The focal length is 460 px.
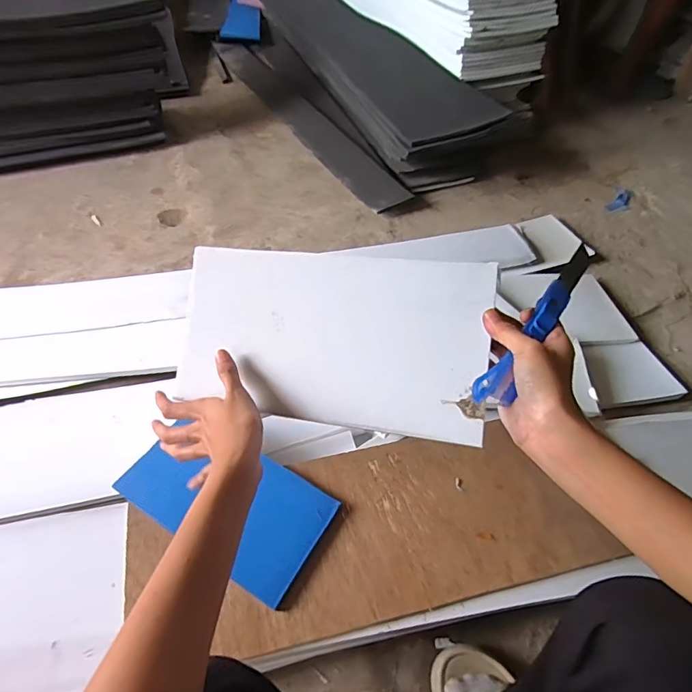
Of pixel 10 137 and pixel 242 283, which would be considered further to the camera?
pixel 10 137

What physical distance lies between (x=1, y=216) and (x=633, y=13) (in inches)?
85.87

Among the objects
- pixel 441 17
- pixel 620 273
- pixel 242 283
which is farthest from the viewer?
pixel 441 17

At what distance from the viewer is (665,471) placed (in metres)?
0.734

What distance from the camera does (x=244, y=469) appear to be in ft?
1.123

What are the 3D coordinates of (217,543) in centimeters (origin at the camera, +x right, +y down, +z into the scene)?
(-8.5, 13.1, 30.5)

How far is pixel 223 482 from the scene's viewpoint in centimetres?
32.3

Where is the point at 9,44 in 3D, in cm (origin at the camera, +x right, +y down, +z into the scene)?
(-89.3, -80.0, 122.3)

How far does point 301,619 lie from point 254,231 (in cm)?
92.0

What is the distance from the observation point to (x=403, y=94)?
1296mm

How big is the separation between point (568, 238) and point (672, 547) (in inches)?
38.56

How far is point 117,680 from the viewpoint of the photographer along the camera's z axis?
231 millimetres

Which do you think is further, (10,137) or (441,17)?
(10,137)

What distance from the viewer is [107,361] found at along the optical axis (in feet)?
2.959

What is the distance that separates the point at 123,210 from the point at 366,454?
1039 millimetres

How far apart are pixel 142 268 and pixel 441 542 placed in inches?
35.64

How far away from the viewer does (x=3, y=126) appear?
4.604 feet

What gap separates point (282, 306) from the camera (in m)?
0.432

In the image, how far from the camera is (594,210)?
1252 mm

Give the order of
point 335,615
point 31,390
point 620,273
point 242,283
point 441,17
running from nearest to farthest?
point 242,283 → point 335,615 → point 31,390 → point 620,273 → point 441,17

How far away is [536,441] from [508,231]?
2.882 feet

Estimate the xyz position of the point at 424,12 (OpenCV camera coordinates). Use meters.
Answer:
(0.229, -0.968, 1.337)

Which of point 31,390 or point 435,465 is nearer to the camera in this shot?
point 435,465
